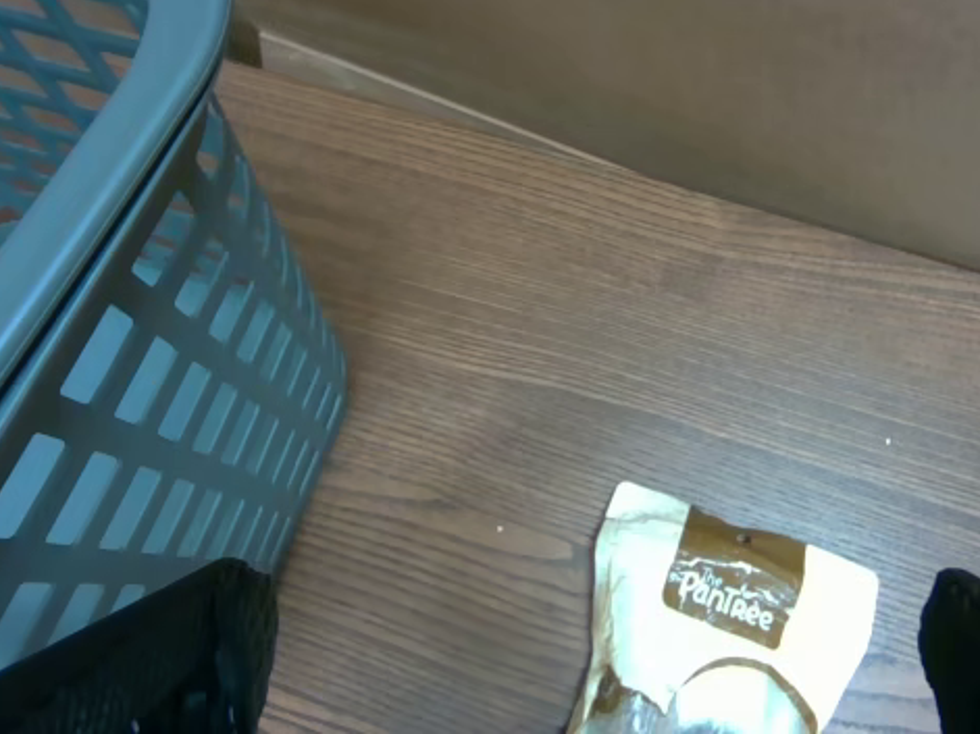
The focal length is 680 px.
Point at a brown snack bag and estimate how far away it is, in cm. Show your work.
Pixel: (735, 610)
Edges: (593, 607), (867, 646)
Apparent size = √((867 - 593)² + (646 - 607)²) = 277 px
Real size ≈ 14.9 cm
Depth = focal length · real size / apparent size = 680 · 14.9 / 277 = 36.6 cm
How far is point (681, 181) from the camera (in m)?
0.494
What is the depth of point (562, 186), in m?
0.479
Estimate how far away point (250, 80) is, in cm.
51.0
